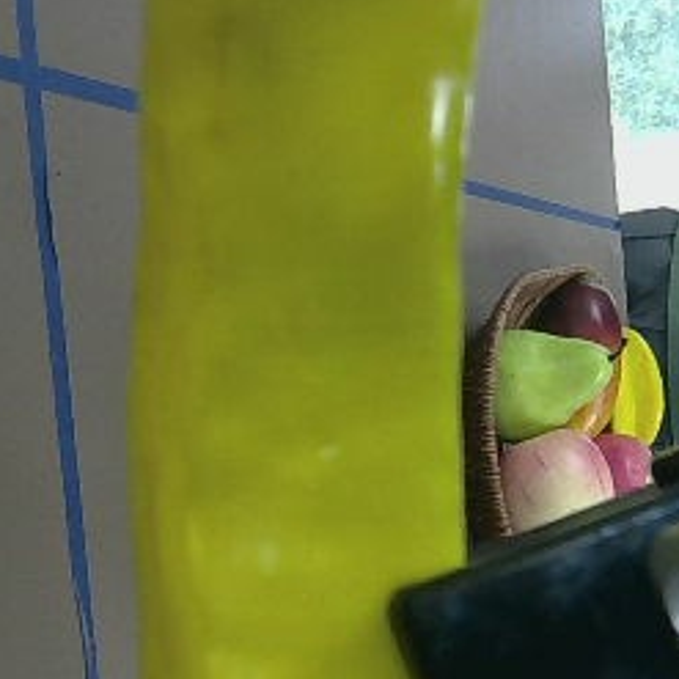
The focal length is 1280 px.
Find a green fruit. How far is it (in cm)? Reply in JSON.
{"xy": [548, 377], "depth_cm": 81.2}
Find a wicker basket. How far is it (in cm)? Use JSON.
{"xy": [529, 298], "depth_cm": 88.8}
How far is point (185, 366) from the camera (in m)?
0.129
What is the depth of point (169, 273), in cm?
12.8
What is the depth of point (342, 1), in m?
0.118
